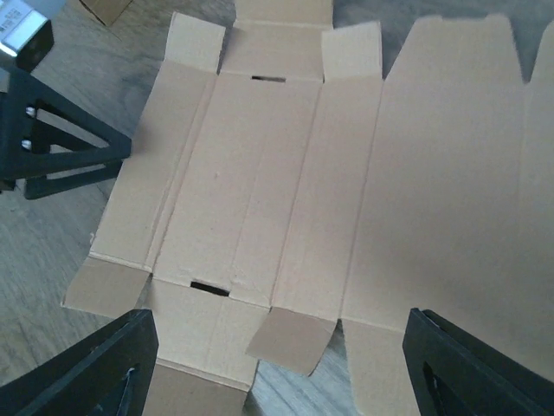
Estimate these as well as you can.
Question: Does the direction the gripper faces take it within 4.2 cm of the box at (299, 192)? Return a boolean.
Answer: True

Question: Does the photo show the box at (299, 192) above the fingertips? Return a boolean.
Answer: True

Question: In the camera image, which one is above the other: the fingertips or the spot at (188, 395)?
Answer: The fingertips

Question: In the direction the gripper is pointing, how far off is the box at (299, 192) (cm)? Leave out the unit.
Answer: 15.9

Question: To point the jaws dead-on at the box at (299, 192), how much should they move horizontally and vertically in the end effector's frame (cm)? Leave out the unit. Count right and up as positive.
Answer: (1.4, -2.4)

